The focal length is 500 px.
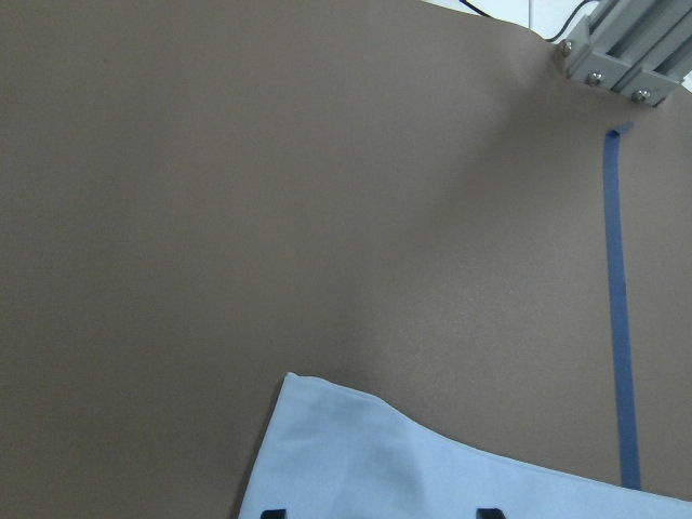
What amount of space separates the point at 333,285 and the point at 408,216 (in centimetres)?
5.4

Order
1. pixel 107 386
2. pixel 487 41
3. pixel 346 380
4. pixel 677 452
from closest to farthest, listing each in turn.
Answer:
pixel 107 386
pixel 346 380
pixel 677 452
pixel 487 41

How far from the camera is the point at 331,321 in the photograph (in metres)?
0.218

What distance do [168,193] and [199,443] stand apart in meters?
0.108

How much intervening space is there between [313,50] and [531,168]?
0.138m

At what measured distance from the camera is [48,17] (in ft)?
0.808

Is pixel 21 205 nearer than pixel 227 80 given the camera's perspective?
Yes

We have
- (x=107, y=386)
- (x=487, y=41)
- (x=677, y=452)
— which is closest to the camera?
(x=107, y=386)

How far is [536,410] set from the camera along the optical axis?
223 millimetres

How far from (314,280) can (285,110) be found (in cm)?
9.4

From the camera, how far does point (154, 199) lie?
222 mm

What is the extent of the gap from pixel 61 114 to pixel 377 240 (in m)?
0.156

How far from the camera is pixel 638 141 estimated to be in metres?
0.309

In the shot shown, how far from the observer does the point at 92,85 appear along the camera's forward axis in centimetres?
23.7

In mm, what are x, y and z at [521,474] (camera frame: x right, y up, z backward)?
(73, -88, -209)

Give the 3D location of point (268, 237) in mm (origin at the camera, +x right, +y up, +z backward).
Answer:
(-35, 11, -227)

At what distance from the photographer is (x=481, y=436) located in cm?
21.3

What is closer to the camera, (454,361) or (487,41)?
(454,361)

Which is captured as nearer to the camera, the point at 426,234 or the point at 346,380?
the point at 346,380

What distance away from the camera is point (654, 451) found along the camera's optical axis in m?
0.228

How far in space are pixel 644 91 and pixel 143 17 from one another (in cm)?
29.3

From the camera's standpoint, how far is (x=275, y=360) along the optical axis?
0.675 ft

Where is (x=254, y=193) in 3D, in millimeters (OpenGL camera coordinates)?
(-43, 32, -235)
